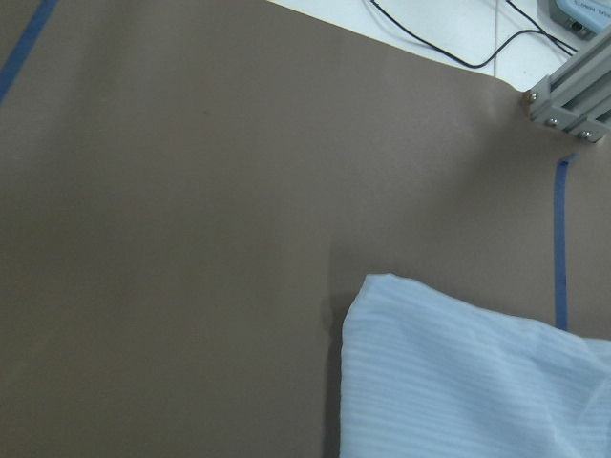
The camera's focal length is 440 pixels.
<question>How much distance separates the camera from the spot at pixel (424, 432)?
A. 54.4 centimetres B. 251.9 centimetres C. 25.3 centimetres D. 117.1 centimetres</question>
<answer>C. 25.3 centimetres</answer>
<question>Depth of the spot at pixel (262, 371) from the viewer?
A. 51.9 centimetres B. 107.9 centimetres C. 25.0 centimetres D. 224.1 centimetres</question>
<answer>C. 25.0 centimetres</answer>
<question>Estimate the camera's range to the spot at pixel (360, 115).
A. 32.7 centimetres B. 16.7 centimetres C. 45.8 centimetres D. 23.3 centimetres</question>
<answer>A. 32.7 centimetres</answer>
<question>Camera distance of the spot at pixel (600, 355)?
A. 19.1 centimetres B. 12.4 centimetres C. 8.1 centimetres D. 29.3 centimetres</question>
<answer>D. 29.3 centimetres</answer>
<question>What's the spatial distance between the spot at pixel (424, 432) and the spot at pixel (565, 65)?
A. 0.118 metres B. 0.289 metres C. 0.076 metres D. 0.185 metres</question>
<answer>B. 0.289 metres</answer>
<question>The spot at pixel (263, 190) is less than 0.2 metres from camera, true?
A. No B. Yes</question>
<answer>A. No</answer>
